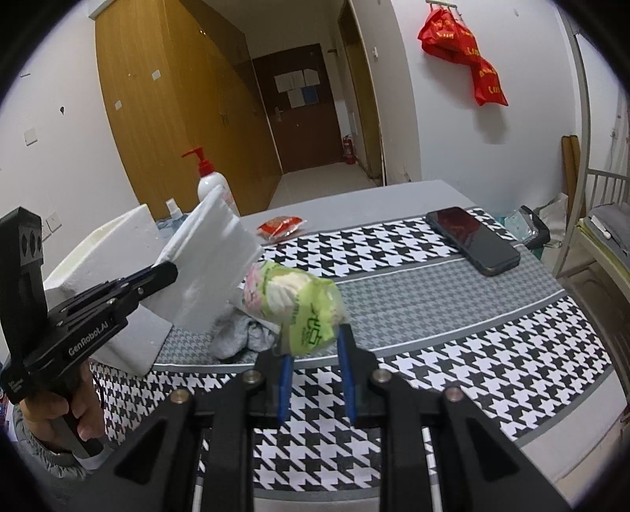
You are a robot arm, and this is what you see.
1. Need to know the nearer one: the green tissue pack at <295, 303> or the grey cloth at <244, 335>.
The green tissue pack
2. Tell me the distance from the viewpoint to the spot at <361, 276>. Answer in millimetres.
Around 301 mm
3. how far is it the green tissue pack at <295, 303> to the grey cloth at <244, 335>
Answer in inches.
Around 6.2 in
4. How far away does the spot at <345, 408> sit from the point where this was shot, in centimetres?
Around 17.5 cm
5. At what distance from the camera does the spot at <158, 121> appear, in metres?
Around 1.038 m
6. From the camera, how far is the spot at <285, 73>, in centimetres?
Around 272.4 cm
